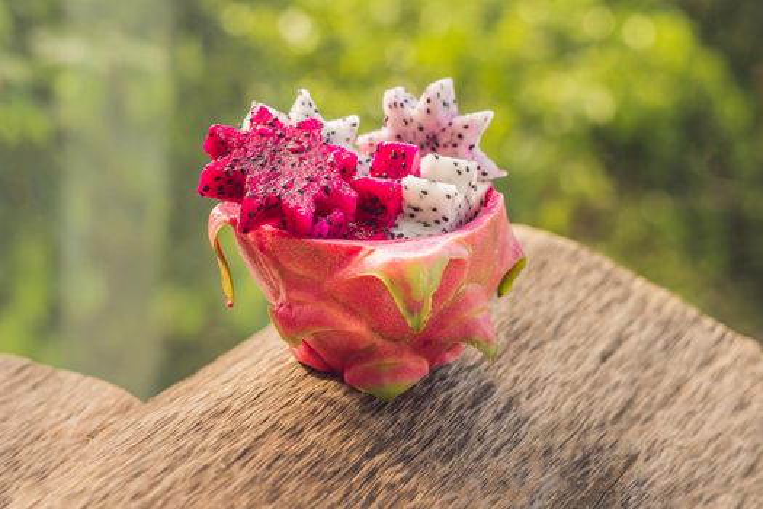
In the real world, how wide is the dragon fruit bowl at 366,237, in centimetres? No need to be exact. 10 cm
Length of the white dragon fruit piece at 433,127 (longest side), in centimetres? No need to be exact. 5 cm
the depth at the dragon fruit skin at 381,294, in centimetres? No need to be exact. 53 cm
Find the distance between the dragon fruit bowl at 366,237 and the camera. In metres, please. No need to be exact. 0.53 m
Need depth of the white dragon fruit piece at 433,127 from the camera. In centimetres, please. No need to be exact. 58 cm
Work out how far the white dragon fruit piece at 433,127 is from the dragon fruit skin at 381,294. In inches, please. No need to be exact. 3 in
